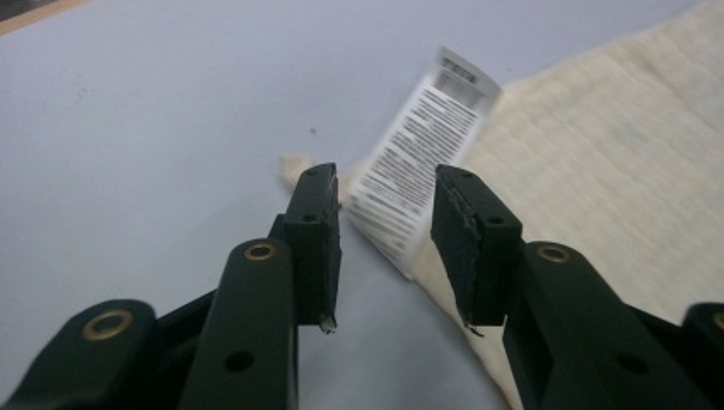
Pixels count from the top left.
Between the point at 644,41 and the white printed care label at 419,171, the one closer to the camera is the white printed care label at 419,171.
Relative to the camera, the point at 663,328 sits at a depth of 6.3 centimetres.
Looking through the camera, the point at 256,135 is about 15.1 centimetres away.
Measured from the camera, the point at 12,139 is 14.6 centimetres away.
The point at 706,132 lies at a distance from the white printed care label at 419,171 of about 12.7 centimetres.
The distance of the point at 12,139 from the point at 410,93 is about 16.3 centimetres.
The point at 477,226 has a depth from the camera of 8.0 centimetres.
